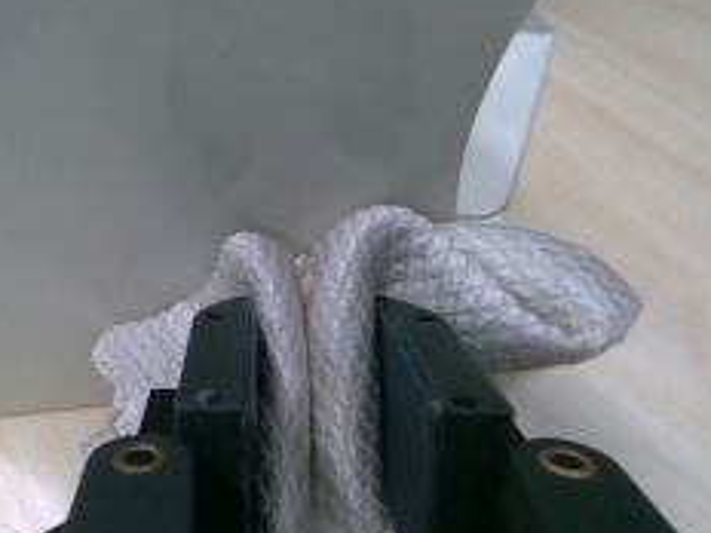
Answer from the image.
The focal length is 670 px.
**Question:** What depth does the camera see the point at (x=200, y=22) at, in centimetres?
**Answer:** Its depth is about 7.4 centimetres.

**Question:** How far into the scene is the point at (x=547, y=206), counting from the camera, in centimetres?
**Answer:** Estimated at 18.5 centimetres.

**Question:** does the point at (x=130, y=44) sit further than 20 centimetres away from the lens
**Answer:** No.

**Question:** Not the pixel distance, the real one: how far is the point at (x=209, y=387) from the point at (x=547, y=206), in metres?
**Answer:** Approximately 0.133 metres.

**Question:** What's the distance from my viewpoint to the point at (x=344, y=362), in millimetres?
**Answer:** Close to 90 millimetres.

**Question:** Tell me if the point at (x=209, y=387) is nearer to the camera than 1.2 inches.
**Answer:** No.

